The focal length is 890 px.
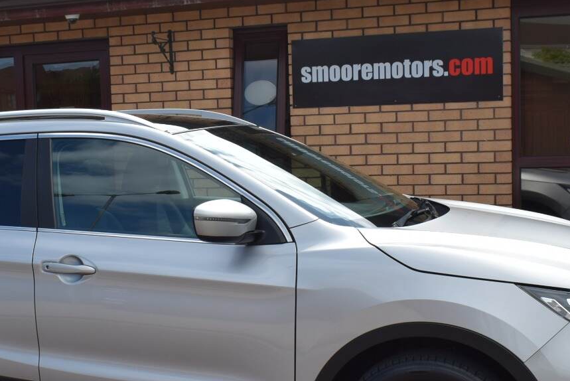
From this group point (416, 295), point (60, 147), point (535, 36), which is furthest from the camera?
point (535, 36)

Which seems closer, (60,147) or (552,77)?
(60,147)

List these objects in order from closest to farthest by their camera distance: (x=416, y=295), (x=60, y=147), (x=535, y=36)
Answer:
(x=416, y=295) < (x=60, y=147) < (x=535, y=36)

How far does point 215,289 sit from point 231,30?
15.8 feet

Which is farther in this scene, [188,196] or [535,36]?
[535,36]

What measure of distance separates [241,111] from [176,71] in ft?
2.32

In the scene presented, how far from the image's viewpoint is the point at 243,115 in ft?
27.4

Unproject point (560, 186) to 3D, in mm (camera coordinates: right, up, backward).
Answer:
(2247, 31, -7529)

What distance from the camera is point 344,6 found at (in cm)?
780

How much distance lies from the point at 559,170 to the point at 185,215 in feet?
14.8

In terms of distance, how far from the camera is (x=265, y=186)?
388cm

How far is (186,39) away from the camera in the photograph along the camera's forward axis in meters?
8.23

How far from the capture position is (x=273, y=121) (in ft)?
27.0

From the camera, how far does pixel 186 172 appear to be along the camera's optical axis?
4.02 meters

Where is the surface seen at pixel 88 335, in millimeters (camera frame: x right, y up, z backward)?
(-879, -649, -3932)

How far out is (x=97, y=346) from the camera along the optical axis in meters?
3.93

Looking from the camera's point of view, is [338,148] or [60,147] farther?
[338,148]

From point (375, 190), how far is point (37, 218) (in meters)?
1.73

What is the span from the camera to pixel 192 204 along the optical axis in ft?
13.0

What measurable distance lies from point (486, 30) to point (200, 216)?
4574mm

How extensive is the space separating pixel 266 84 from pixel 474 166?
2.03m

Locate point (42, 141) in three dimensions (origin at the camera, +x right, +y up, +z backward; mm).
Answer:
(-1173, 238, -4274)

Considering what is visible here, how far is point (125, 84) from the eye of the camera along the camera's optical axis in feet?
27.6
